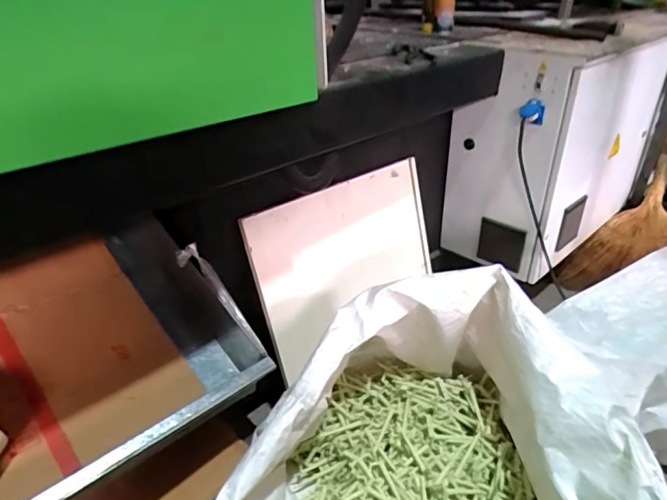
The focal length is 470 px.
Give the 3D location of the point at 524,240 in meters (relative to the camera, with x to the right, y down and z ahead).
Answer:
(0.550, -0.027, 1.347)

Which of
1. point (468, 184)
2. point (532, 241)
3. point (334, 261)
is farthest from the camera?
point (468, 184)

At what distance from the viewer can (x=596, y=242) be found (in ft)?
5.45

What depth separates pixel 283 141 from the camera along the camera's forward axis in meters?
0.81

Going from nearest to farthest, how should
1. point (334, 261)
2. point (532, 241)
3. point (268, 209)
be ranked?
point (268, 209) < point (334, 261) < point (532, 241)

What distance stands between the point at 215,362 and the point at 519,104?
998 mm

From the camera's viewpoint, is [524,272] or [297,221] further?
[524,272]

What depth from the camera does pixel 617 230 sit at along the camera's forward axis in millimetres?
1640

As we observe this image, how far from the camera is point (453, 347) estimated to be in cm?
91.7

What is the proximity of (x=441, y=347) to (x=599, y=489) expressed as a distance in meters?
0.34

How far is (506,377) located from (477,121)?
746 mm

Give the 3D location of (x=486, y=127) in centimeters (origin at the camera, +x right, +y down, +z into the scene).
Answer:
(42.9, -34.2, 131.8)

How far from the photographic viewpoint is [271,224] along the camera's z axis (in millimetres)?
1023

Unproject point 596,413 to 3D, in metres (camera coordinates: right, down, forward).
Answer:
(0.388, 0.242, 0.680)

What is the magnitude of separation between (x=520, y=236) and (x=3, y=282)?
126.5 centimetres

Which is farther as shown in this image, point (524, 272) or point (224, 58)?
point (524, 272)

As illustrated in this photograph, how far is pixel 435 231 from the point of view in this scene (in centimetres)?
158.4

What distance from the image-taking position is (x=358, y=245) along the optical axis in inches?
47.37

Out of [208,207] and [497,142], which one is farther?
[497,142]

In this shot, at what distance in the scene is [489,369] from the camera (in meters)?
0.90

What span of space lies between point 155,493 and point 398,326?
2.011ft

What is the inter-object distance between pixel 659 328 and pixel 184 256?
1228 millimetres

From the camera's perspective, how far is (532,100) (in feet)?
3.77
